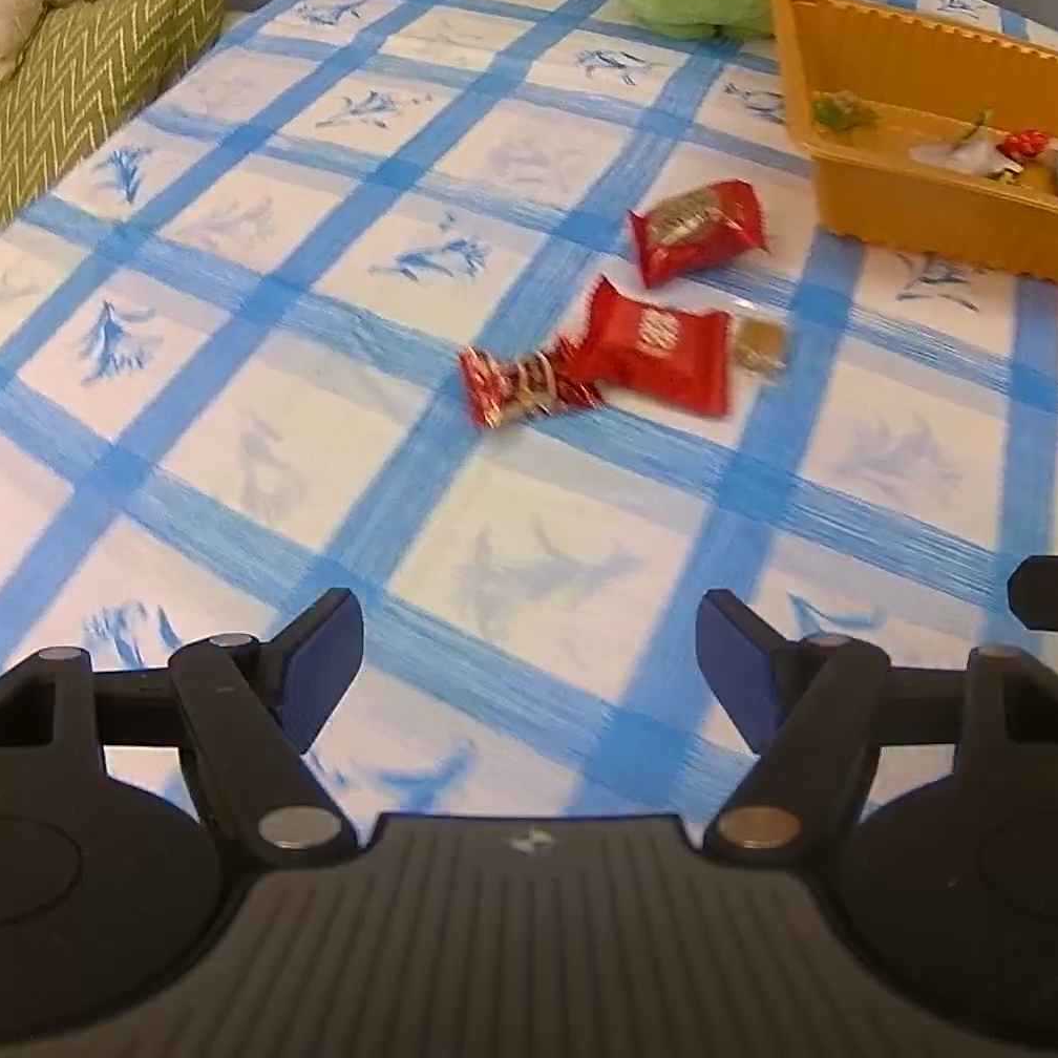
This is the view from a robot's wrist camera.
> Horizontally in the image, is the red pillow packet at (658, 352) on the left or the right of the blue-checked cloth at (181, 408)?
right
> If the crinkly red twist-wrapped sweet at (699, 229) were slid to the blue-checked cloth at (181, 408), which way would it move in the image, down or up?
down
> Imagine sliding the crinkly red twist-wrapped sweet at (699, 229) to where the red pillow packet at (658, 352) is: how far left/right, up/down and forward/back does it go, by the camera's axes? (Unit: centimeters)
left by 2.6cm / down by 6.0cm / back by 3.7cm
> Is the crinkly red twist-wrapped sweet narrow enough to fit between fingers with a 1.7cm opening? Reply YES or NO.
NO
